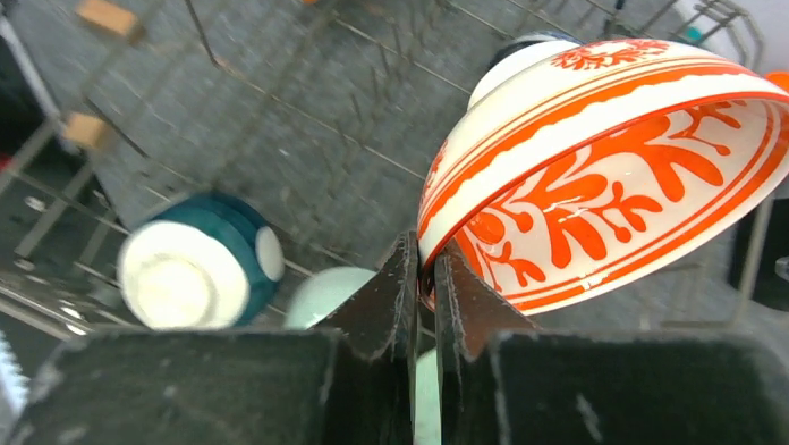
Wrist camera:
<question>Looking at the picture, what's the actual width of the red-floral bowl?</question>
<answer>About 8.9 cm.</answer>
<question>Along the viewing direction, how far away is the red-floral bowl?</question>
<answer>About 18.1 cm.</answer>
